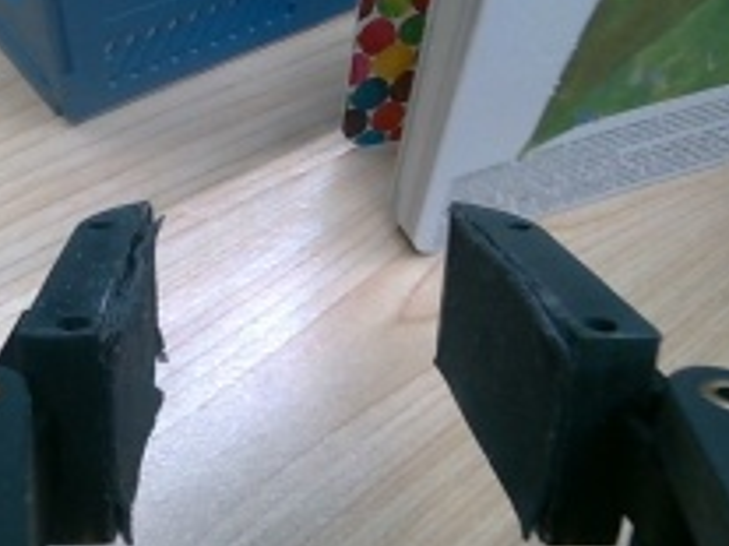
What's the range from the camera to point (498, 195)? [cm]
18.0 centimeters.
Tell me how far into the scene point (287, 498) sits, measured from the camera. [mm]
140 millimeters.
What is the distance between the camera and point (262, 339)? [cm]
15.9 centimeters.
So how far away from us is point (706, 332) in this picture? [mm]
178 millimeters.
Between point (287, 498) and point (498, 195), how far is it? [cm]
8.3 centimeters.
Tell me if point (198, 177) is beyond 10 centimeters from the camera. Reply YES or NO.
YES.
